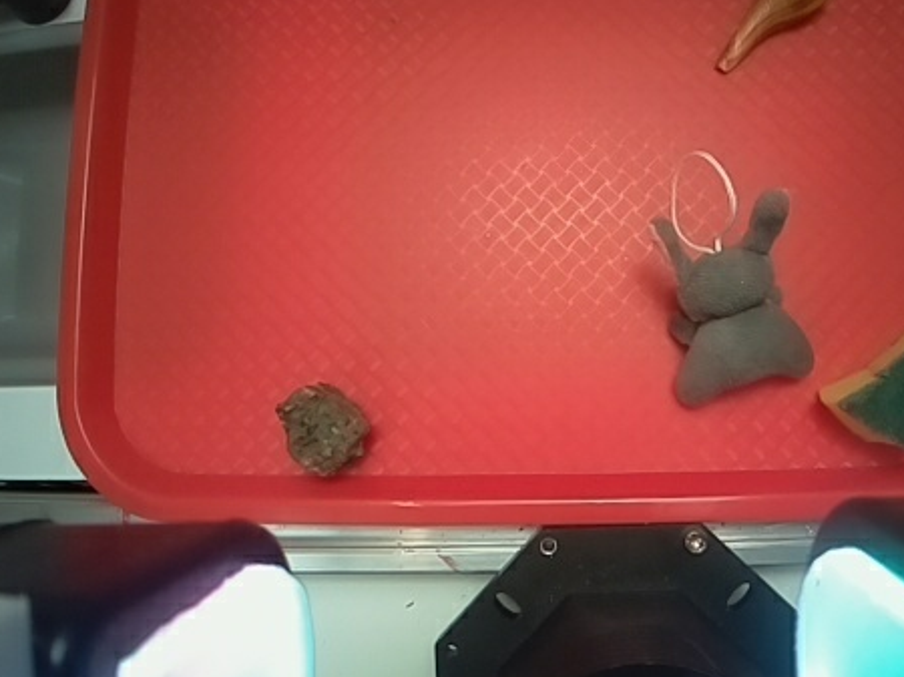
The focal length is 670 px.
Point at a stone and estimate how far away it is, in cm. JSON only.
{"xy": [324, 424], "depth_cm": 26.1}
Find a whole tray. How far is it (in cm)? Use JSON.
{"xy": [226, 73], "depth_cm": 30.1}
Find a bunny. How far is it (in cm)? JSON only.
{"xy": [730, 308], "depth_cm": 24.5}
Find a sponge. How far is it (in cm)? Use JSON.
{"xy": [902, 388], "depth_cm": 25.0}
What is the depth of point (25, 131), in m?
0.317
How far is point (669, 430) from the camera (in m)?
0.278
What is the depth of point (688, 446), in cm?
27.7
